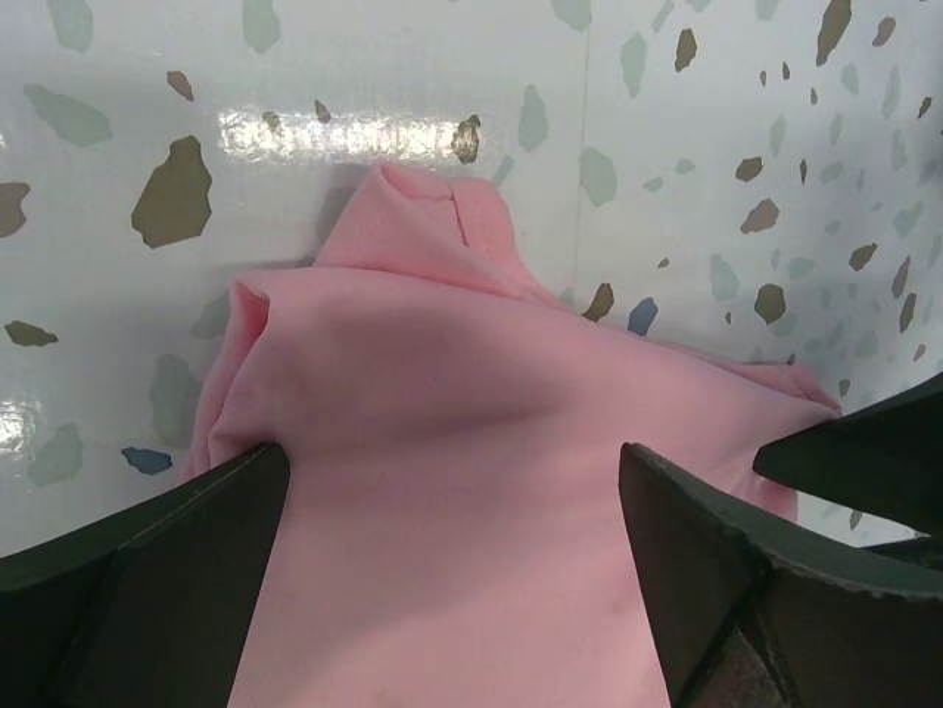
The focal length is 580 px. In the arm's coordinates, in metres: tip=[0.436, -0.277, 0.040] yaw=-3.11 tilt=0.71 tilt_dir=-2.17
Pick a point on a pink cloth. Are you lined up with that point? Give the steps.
Pink cloth: pixel (453, 416)
Spot straight below the gripper: (434, 439)
Offset right in the image ≈ 0.004 m
Offset up in the image ≈ 0.006 m
Image right, in the arm's axes = (cos(yaw), sin(yaw)) = (cos(-3.11), sin(-3.11)) = (-1.000, -0.032)
Image up, in the arm's axes = (-sin(yaw), cos(yaw)) = (0.032, -1.000)
Move = offset right × image right + offset up × image up = 0.004 × (-1.000, -0.032) + 0.006 × (0.032, -1.000) = (-0.004, -0.006) m
New position = tip + move = (0.436, -0.277) + (-0.004, -0.006) = (0.432, -0.283) m
Length of the move = √((-0.004)² + (-0.006)²) = 0.007 m
Lined up (within 0.02 m)? 0.007 < 0.02, so yes
